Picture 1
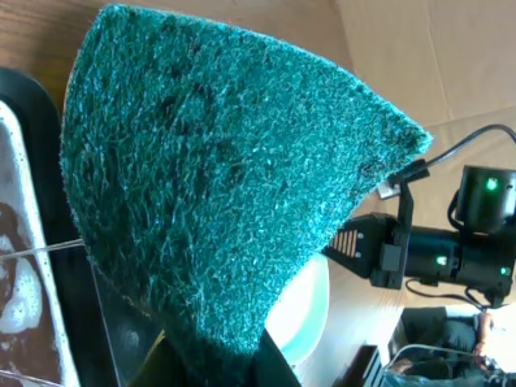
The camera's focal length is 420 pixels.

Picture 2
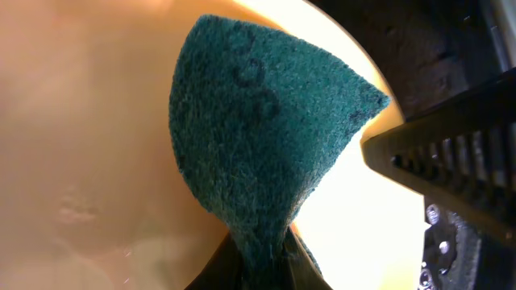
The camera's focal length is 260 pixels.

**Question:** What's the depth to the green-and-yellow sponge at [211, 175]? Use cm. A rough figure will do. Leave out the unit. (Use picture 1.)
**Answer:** 7

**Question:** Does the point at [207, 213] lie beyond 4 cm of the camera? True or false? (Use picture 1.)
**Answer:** True.

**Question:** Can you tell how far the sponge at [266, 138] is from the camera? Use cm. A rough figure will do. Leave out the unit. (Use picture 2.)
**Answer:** 7

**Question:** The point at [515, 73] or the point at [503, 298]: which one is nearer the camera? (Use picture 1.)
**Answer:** point at [503, 298]

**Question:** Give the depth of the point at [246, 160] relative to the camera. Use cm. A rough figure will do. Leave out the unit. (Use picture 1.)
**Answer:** 7

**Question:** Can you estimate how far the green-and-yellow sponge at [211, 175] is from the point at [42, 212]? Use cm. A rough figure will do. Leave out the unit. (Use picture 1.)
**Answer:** 21

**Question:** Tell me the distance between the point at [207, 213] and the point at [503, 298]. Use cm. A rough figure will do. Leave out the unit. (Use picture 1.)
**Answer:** 45

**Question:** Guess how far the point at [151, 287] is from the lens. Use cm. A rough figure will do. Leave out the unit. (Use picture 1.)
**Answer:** 7

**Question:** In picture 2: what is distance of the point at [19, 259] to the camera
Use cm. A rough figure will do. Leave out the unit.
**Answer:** 7

